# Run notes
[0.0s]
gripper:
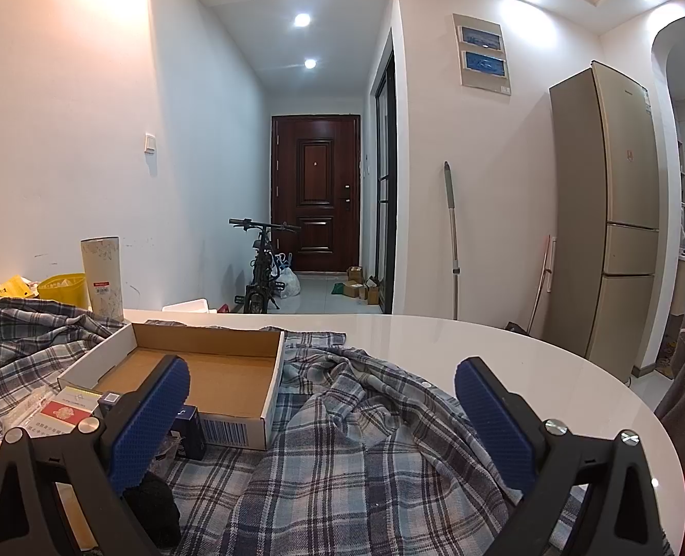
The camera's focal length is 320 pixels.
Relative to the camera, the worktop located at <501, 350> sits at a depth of 0.46 m.
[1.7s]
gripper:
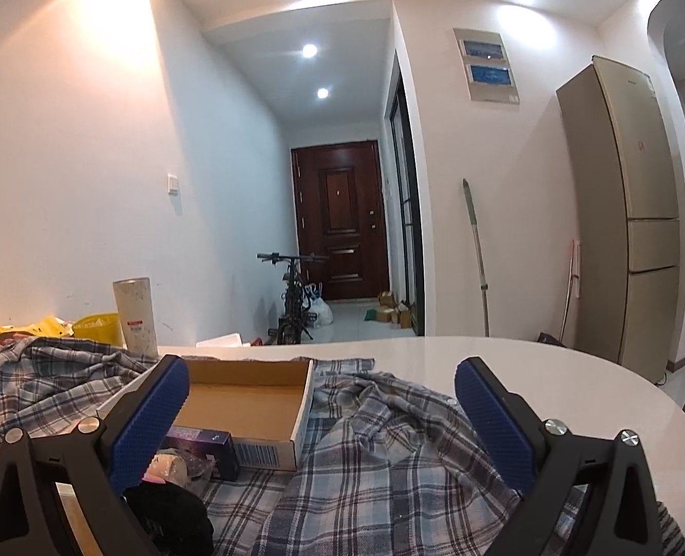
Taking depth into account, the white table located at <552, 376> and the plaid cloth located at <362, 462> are 0.32 m apart.
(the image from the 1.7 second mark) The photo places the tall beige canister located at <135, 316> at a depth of 0.52 m.
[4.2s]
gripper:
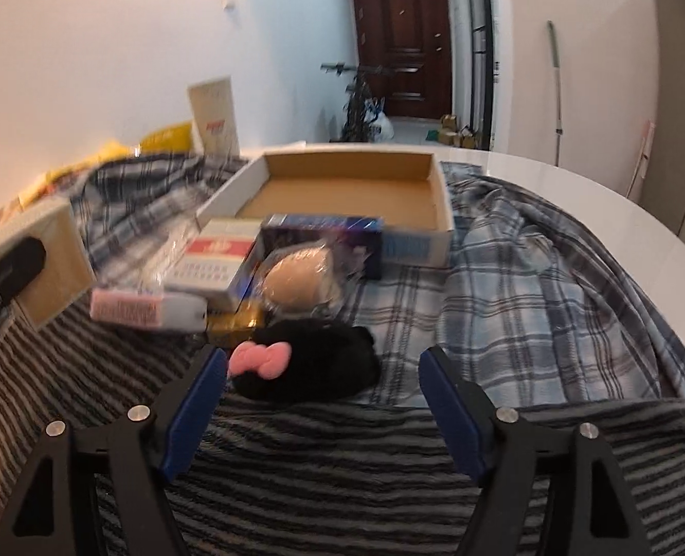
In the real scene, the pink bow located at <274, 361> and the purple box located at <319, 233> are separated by 0.13 m, point to point.
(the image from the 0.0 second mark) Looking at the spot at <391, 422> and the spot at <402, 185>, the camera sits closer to the spot at <391, 422>.
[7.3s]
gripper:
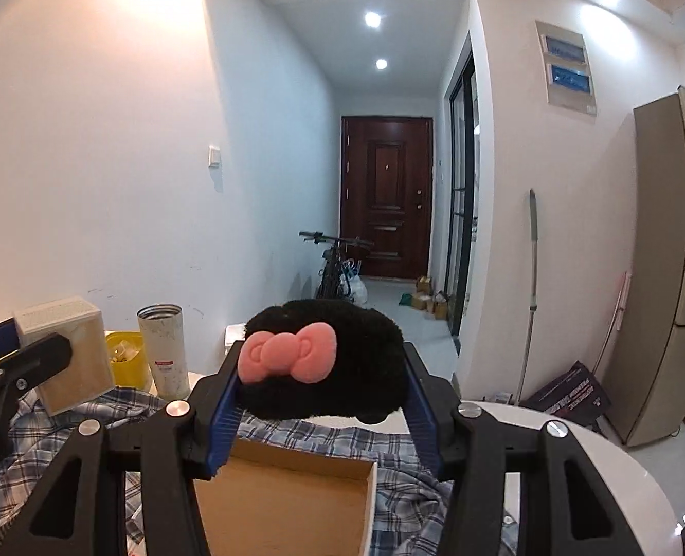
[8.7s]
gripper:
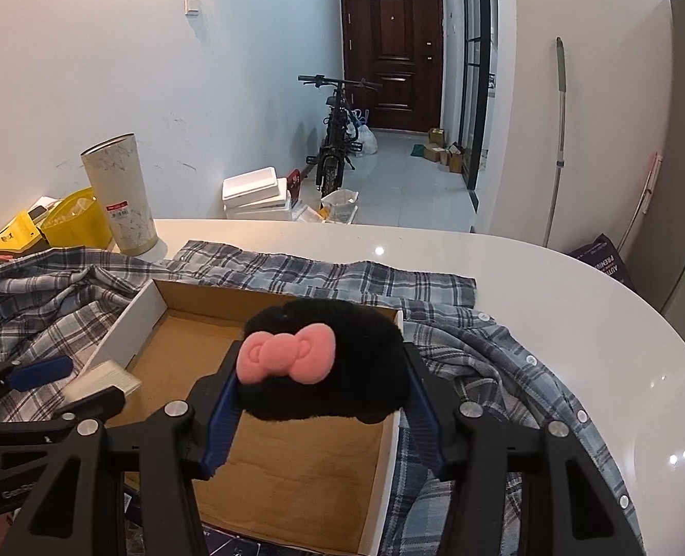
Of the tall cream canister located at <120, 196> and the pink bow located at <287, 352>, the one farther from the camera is the tall cream canister.
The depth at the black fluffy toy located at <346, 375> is 0.09 m.
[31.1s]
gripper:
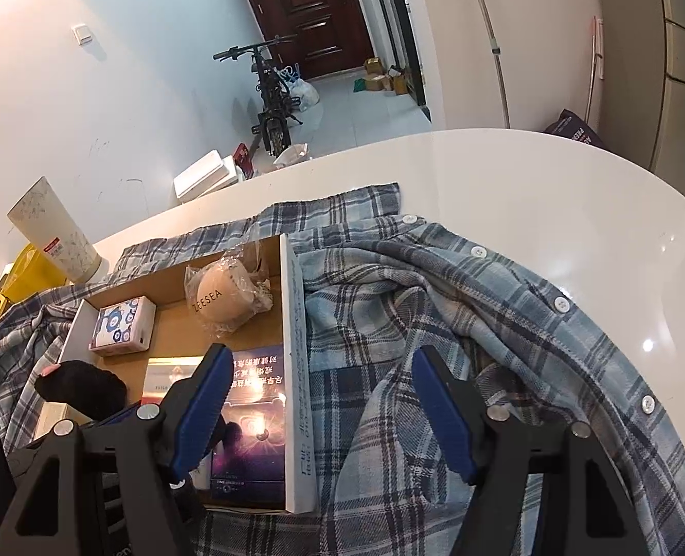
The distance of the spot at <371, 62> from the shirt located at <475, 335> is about 3.29 m.
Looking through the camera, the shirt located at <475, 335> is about 0.17 m away.
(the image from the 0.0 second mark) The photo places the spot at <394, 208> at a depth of 2.55 m.
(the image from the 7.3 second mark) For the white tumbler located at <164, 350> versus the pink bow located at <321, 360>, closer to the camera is the pink bow.
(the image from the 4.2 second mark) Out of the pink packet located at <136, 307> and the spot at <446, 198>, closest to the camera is the pink packet located at <136, 307>.
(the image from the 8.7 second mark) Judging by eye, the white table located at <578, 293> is 0.33 m from the camera.
